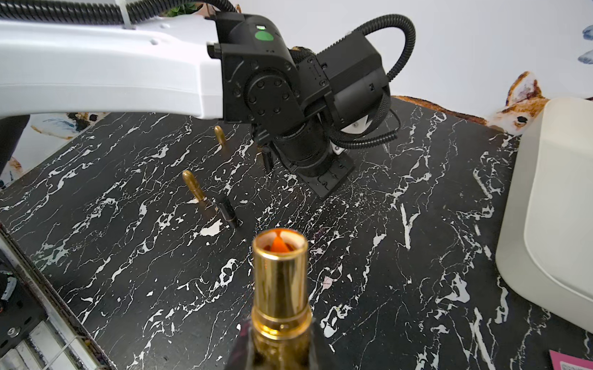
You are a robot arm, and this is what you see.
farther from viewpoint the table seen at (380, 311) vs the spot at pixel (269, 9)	The spot at pixel (269, 9)
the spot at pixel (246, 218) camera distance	43.4 centimeters
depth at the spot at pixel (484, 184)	45.4 centimeters
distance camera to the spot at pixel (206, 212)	44.4 centimeters
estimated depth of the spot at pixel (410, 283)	36.2 centimeters
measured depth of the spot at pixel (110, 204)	46.3 centimeters
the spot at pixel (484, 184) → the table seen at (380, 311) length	30.1 centimeters
